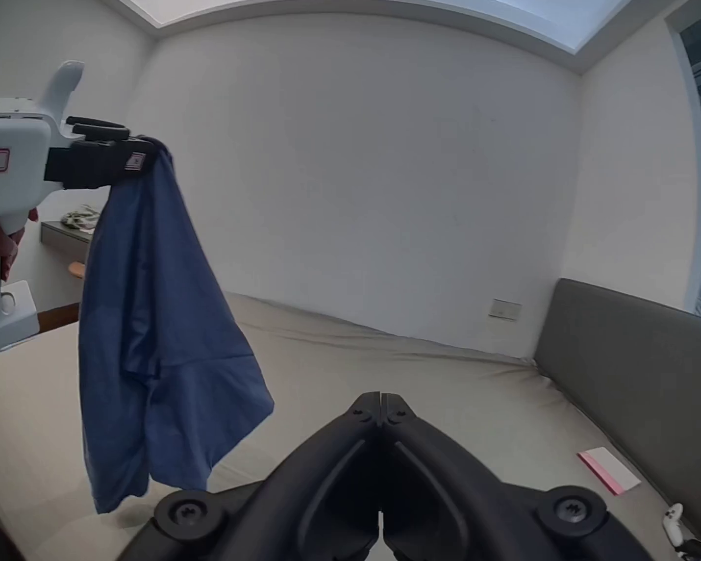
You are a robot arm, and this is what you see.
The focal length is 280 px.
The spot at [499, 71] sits 1.155 m from the camera.
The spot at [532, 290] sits 1.305 m from the camera.
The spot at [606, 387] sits 0.690 m from the camera.
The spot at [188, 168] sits 1.502 m from the camera.
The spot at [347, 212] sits 1.399 m from the camera.
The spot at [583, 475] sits 0.453 m from the camera.
